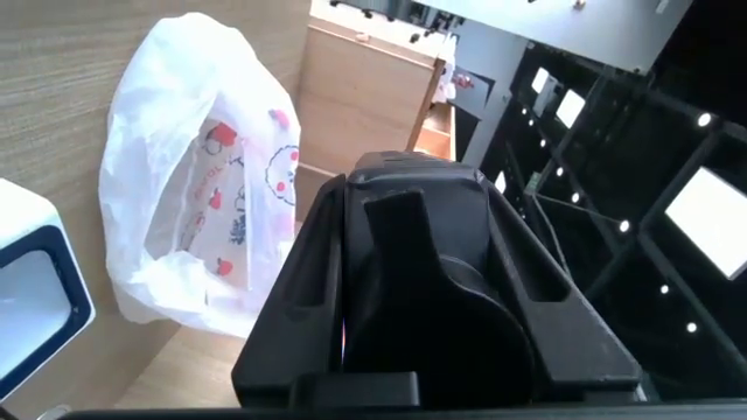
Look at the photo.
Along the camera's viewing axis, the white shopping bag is five hundred four millimetres out.
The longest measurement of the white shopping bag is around three hundred ten millimetres.
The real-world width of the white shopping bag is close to one hundred ninety-eight millimetres.
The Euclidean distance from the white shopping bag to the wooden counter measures two hundred forty-six millimetres.
